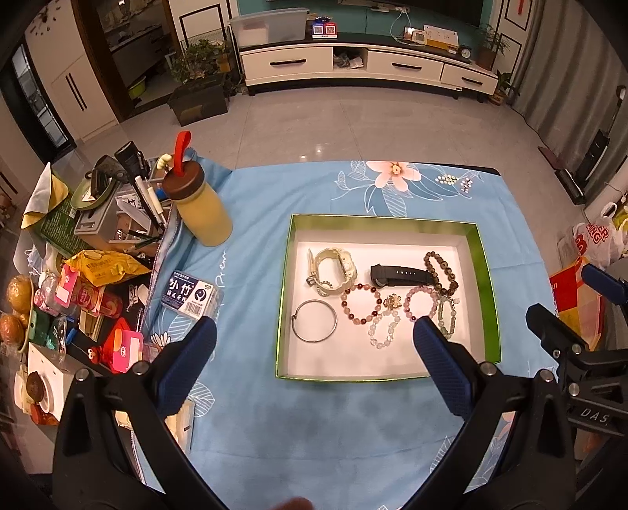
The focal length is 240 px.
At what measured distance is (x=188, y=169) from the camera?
0.933 ft

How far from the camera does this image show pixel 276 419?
10.20 inches

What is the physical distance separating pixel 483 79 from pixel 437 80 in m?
0.47

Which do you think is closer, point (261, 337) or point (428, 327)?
point (428, 327)

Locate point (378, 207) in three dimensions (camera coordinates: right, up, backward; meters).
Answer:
(0.115, 0.074, -0.412)

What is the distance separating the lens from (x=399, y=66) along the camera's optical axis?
1.27 meters

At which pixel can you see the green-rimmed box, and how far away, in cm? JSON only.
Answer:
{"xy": [288, 274], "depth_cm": 30.4}

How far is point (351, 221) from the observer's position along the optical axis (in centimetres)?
32.2

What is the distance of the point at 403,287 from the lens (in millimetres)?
340

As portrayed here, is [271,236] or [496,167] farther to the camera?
[496,167]

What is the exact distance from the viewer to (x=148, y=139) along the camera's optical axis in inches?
52.81

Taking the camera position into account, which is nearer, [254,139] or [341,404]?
[341,404]

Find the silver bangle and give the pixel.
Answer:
[314, 320]

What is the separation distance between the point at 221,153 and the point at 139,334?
3.812 feet

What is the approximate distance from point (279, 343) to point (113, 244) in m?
0.36

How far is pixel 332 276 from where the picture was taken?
0.35 meters

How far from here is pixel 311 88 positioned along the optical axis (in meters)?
1.49

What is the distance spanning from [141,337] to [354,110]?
1.56 meters

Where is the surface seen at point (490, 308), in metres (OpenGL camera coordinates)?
(0.238, -0.080, -0.252)
